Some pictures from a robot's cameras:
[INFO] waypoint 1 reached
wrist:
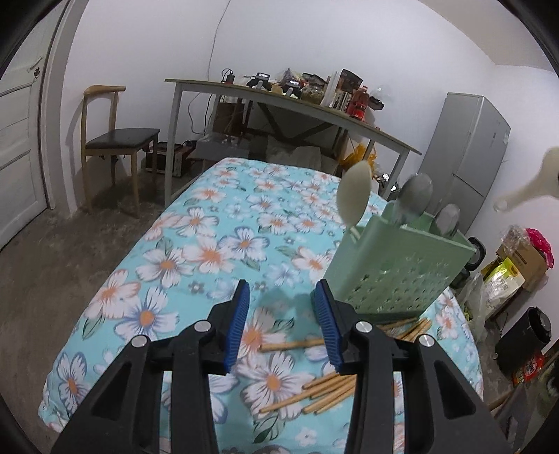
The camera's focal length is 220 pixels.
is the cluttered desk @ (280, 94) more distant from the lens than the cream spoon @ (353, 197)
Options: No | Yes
Yes
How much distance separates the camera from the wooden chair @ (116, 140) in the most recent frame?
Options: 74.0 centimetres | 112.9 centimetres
74.0 centimetres
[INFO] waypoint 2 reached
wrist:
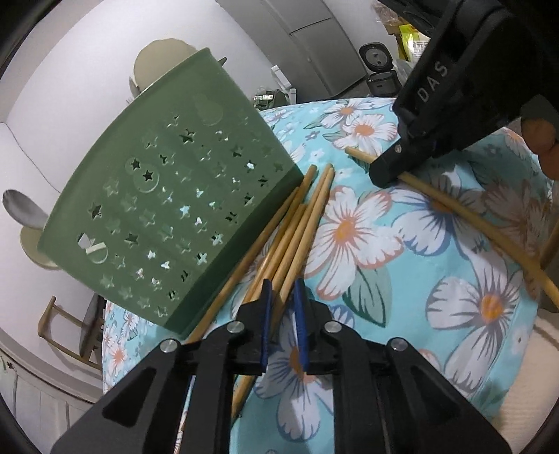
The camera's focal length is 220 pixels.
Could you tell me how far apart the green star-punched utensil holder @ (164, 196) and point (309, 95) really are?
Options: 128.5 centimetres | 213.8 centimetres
213.8 centimetres
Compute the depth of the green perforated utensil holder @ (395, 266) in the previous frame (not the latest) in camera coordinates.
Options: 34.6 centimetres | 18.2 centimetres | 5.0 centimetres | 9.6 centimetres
18.2 centimetres
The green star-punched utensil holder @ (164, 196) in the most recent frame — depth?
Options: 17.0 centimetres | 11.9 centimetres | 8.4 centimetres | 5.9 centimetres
11.9 centimetres
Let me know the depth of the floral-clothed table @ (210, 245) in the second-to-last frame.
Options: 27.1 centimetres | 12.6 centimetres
27.1 centimetres
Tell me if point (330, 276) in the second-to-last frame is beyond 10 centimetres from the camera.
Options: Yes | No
Yes
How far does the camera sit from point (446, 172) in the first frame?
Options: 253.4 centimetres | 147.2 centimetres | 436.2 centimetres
147.2 centimetres
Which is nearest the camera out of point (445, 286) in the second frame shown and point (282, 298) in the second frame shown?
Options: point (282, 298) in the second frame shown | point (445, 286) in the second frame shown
point (445, 286) in the second frame shown
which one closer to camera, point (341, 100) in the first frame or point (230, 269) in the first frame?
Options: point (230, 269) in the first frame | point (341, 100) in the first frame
point (230, 269) in the first frame
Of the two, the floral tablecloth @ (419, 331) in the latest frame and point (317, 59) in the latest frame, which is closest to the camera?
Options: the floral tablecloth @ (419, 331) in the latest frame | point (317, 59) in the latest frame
the floral tablecloth @ (419, 331) in the latest frame
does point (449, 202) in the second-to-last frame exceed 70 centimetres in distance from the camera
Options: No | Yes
Yes
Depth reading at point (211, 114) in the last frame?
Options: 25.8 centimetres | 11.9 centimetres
11.9 centimetres
